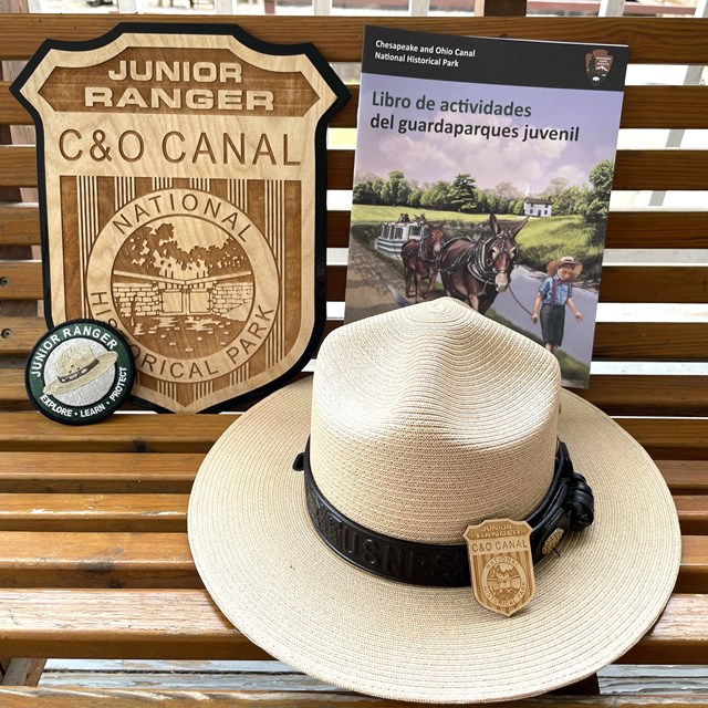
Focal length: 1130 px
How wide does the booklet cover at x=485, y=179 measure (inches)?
9.2 in
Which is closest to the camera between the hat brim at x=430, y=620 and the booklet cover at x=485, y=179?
the hat brim
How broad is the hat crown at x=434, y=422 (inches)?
6.3 in
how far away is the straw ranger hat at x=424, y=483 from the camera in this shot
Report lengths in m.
0.721 m
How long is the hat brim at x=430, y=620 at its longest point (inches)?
12.7 in
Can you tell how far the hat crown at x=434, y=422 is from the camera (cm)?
71.2 cm
